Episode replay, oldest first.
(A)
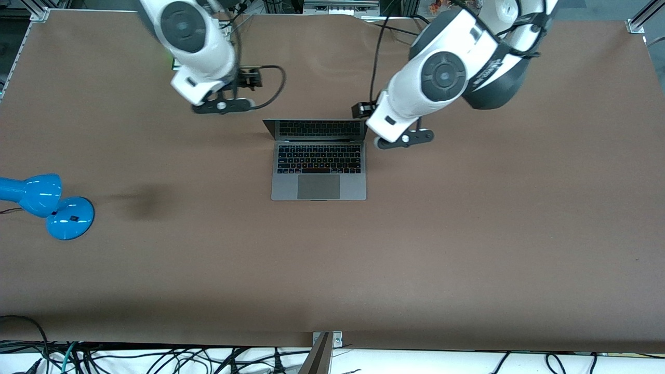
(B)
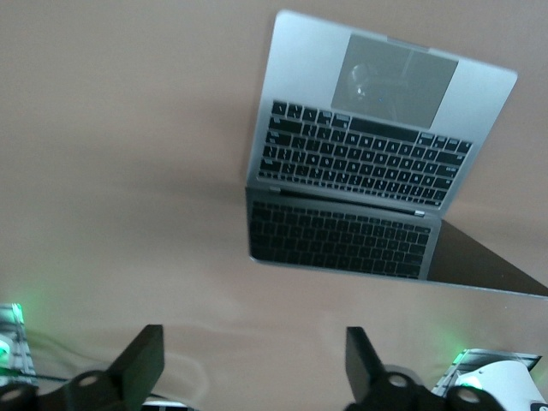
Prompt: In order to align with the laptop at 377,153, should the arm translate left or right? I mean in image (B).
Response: right

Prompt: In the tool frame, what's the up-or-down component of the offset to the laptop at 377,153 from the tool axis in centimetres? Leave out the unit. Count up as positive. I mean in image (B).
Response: 11.1

